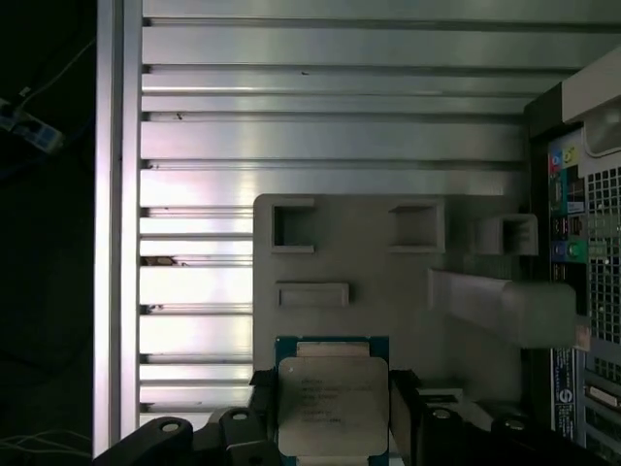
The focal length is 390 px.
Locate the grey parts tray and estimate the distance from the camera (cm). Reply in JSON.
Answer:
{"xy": [389, 282], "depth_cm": 31.0}

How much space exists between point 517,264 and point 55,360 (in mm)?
1249

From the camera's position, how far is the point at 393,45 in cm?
32.1

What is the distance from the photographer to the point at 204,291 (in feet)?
1.026

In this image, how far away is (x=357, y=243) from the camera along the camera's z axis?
1.017 feet

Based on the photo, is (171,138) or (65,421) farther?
(65,421)

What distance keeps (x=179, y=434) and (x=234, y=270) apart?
219 millimetres

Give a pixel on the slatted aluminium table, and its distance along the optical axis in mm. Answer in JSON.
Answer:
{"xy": [319, 136], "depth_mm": 318}

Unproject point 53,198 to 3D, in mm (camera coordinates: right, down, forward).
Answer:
(-746, -114, 1105)

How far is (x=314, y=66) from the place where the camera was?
1.048ft

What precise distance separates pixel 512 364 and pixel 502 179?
0.153 metres

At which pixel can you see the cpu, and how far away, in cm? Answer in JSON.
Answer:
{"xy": [334, 403], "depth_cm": 14.2}

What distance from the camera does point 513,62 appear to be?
32.2cm

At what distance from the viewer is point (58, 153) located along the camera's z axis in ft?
3.643

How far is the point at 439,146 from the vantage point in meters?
0.320

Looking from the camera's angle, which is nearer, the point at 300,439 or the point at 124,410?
the point at 300,439

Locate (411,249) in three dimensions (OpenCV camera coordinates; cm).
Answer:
(7.3, 0.9, 27.6)

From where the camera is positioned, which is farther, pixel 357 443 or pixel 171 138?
pixel 171 138

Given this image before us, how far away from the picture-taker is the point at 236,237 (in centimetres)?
31.5
